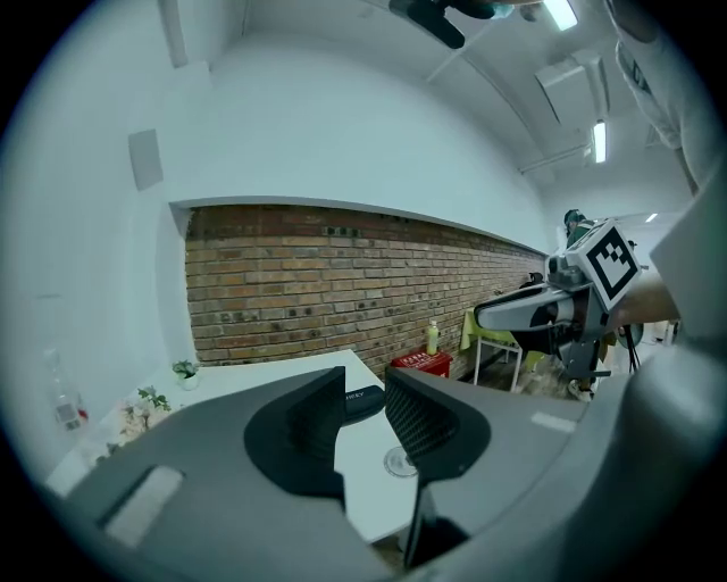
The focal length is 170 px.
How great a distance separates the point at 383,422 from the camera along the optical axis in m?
0.309

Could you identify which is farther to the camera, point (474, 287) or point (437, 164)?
point (474, 287)

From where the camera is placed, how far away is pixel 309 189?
25.85 inches

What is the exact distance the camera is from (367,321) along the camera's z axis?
0.959 m

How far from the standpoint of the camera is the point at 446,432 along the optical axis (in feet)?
0.169

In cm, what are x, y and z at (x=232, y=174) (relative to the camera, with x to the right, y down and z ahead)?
(-54.1, -45.9, 50.6)

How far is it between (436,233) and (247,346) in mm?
1368

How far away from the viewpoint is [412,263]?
3.582 feet

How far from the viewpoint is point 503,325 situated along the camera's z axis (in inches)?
5.67

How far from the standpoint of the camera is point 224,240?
0.632 meters

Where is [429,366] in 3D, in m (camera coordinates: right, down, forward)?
(0.364, 0.454, 0.920)

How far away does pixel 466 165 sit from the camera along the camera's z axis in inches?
46.61

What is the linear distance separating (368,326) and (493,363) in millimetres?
1910

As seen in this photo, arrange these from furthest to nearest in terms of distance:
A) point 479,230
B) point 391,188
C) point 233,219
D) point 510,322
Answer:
point 479,230, point 391,188, point 233,219, point 510,322

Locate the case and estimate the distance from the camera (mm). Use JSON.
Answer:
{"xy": [366, 401], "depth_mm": 314}

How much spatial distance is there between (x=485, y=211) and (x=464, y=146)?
2.160ft

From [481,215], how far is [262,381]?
70.82 inches

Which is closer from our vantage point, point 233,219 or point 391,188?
point 233,219
